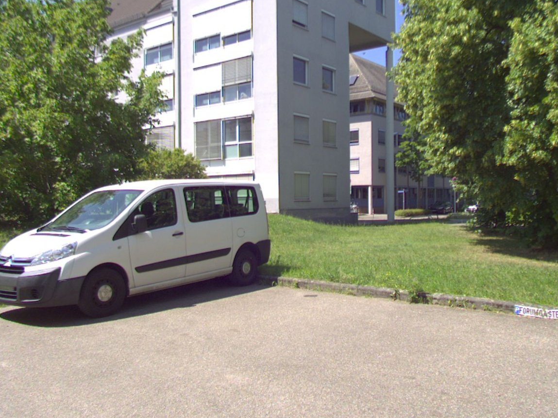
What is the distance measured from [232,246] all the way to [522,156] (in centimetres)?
657

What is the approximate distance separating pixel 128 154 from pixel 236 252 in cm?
661

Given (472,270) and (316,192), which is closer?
(472,270)

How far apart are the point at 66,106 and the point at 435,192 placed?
57261 millimetres

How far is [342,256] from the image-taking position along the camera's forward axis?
1024 cm

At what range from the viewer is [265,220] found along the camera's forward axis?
9.38m

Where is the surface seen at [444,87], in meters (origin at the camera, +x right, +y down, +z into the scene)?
(4.09, -2.92, 11.97)

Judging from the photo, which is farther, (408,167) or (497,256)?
(408,167)

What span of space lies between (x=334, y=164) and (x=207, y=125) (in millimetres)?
7756

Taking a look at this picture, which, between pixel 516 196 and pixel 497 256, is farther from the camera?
pixel 516 196

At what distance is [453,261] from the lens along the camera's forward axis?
8.75 m

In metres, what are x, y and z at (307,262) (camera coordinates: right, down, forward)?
(0.54, 0.97, 9.14)

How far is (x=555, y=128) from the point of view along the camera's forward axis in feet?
31.9

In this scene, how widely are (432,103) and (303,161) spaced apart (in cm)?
1429

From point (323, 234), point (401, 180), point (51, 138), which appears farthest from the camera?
point (401, 180)

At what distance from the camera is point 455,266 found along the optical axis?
848cm

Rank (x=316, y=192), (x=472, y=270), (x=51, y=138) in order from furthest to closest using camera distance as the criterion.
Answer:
(x=316, y=192) → (x=51, y=138) → (x=472, y=270)

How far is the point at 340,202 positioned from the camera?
1147 inches

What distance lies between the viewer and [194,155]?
24.4 m

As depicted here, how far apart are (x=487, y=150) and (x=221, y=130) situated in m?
17.9

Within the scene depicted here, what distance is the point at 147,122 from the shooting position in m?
16.1

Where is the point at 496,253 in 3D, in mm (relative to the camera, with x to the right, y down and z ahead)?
(4713, 943, 10591)

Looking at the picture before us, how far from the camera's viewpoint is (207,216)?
803cm
